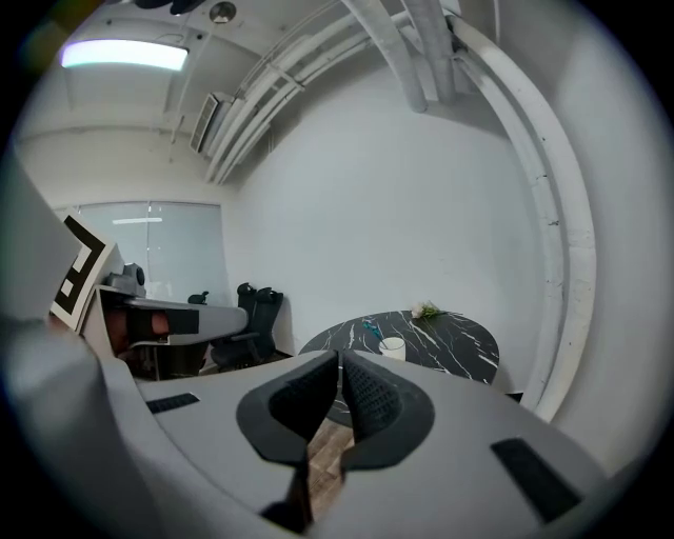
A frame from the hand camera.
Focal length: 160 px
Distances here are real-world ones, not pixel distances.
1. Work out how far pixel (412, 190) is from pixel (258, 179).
~198.4 centimeters
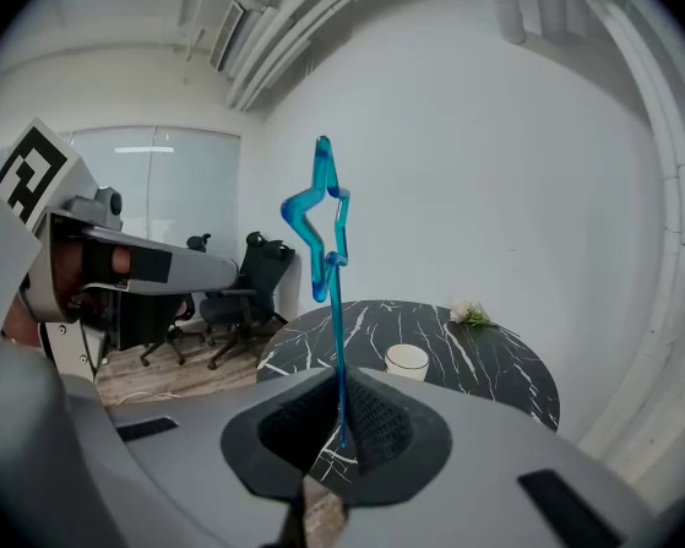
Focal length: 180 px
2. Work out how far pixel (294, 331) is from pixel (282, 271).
~120.0 centimeters
